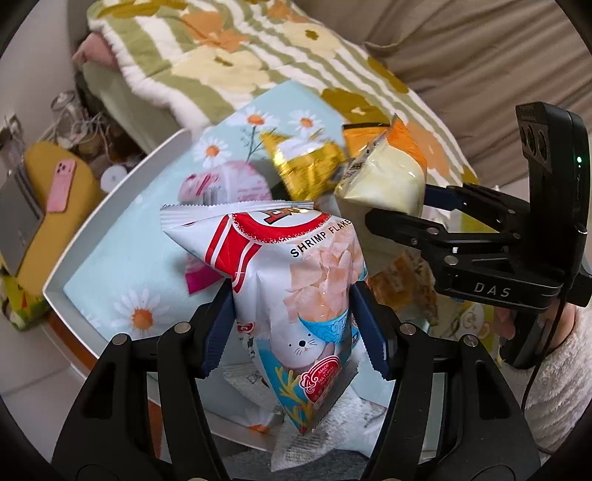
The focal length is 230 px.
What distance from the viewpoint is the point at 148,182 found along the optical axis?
17.6 cm

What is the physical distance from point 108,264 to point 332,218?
18.7 centimetres

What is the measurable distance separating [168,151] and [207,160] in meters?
0.05

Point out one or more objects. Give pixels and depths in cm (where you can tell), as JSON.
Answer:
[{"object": "daisy-print tray", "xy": [110, 207], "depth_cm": 14.0}, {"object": "gold packet", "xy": [306, 166], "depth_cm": 20.7}, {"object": "pink phone", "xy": [61, 184]}, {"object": "pink packet", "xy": [225, 184], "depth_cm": 16.4}]

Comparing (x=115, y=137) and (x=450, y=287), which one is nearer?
(x=450, y=287)

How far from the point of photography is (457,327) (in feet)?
0.76

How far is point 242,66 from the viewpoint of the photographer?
0.50 metres

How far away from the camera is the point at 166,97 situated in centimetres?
37.2

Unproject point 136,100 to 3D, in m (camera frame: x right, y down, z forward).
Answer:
(-0.417, -0.326, 0.415)

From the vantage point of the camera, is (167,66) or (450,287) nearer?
(450,287)

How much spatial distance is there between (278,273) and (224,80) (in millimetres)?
540

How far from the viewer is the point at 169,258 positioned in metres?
0.17

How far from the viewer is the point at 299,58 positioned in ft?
2.17

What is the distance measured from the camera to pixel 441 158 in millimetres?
861

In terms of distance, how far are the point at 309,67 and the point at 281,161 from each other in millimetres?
675

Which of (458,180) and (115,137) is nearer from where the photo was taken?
(115,137)

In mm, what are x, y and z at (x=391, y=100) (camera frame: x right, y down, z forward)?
(420, -555, 838)

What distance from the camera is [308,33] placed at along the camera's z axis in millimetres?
733
